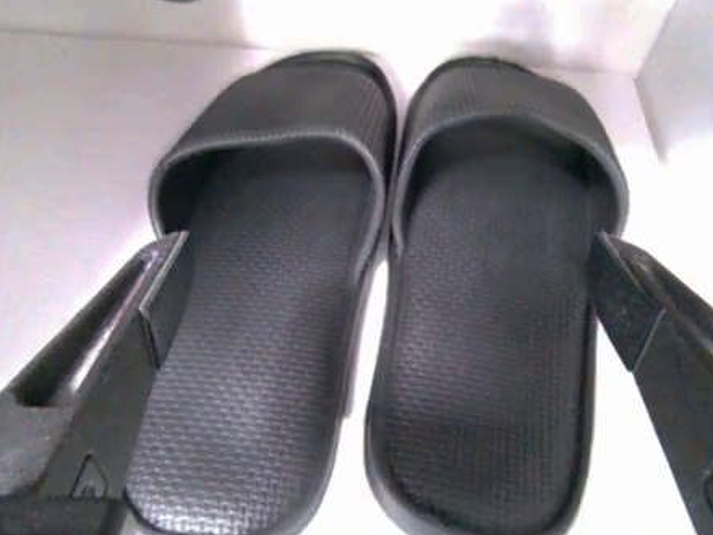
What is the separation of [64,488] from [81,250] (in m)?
0.184

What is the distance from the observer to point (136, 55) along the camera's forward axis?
11.73 inches

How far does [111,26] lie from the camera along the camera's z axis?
12.16 inches

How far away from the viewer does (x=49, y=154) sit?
0.261 meters

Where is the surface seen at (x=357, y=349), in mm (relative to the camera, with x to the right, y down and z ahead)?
(0, 32, 209)

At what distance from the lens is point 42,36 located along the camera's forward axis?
30.9cm

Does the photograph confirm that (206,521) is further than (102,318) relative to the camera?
Yes

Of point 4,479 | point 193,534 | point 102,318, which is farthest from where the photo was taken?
point 193,534

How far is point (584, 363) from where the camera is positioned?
189 millimetres

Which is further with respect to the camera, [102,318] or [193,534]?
[193,534]

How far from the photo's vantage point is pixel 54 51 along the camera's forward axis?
301mm

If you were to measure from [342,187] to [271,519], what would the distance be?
13.2cm

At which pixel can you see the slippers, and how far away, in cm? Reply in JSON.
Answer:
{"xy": [384, 359], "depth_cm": 19.5}

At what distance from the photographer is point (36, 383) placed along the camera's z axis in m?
0.081

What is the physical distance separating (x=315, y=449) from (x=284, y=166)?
0.121 meters

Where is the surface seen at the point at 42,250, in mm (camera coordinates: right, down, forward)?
(-139, -8, 233)

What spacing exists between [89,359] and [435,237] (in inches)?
5.95

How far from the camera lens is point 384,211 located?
226 millimetres
